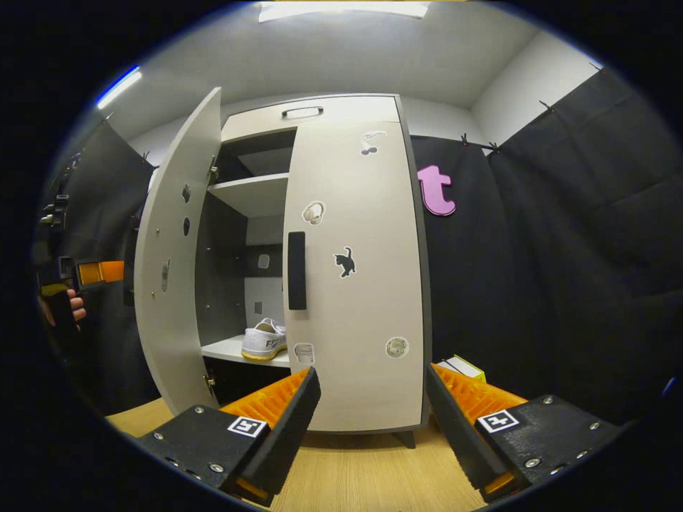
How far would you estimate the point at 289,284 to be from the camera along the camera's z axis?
1.226ft

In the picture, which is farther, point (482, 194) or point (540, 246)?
point (482, 194)

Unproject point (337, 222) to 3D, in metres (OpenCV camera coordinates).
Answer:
(-0.008, -0.073, 0.428)

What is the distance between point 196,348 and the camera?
41.8 centimetres

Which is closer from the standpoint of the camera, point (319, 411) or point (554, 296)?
point (319, 411)

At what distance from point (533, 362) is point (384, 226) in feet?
2.76

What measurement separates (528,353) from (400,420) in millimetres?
657

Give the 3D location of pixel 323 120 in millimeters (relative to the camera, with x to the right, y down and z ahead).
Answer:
(-59, -401, 496)

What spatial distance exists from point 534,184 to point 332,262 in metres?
0.89

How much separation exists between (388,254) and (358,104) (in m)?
0.50

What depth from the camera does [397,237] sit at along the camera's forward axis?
41.5cm

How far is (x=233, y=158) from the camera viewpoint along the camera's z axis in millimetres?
587

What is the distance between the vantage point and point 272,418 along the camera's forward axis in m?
0.08

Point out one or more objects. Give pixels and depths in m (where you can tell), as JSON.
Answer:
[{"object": "wooden floor", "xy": [366, 468]}, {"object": "pale shoe cabinet", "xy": [309, 114], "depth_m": 0.507}, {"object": "white shoe", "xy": [265, 340], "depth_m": 0.438}, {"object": "black handle", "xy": [296, 270], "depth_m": 0.378}]

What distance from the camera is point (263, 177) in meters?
0.49

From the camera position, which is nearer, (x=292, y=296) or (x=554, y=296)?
(x=292, y=296)

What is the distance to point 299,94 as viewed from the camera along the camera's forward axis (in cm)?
155.9

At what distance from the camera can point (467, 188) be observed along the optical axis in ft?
2.83
